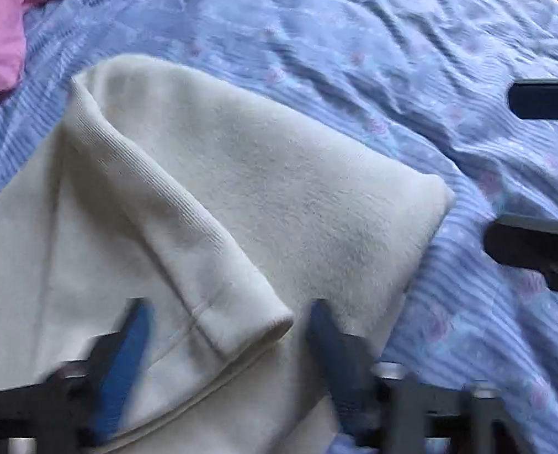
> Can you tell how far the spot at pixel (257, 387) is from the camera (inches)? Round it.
Approximately 5 in.
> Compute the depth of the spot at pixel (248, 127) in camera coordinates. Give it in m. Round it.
The spot at pixel (248, 127) sits about 0.17 m away.
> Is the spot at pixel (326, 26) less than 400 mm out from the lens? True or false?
True.
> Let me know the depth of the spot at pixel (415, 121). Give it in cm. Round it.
Estimated at 22 cm.
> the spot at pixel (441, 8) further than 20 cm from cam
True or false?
True.
